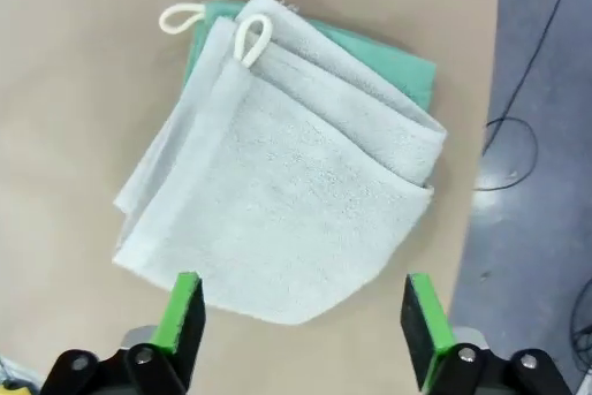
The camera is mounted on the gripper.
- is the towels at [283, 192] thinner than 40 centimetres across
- Yes
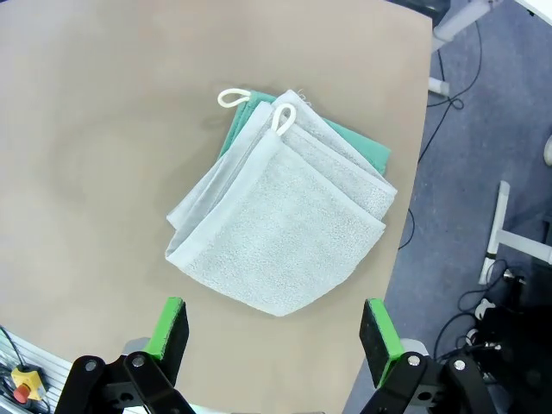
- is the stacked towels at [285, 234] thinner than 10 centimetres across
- No
